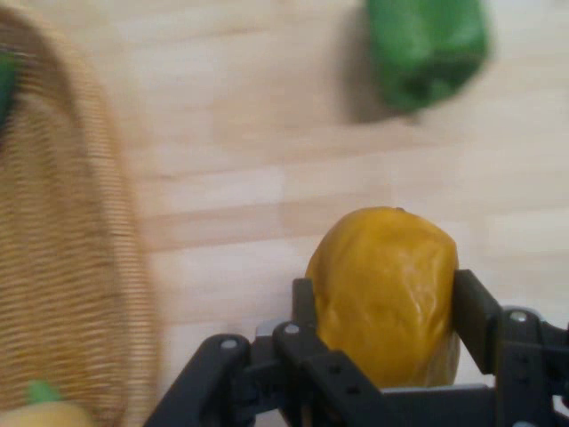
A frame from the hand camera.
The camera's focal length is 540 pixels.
* **the yellow fruit at 387,288 z-depth:** 165mm
* **the spot at pixel 192,184 range from camera:** 352mm
* **the spot at pixel 160,71 observed depth:** 367mm
* **which nearer the spot at pixel 153,39 or the spot at pixel 455,37:** the spot at pixel 455,37
* **distance camera to the spot at pixel 501,177:** 321mm
* **sensor-to-spot at pixel 131,369 distance:** 314mm
* **the yellow fruit at 387,288 ↔ the spot at pixel 131,369 distance:** 203mm
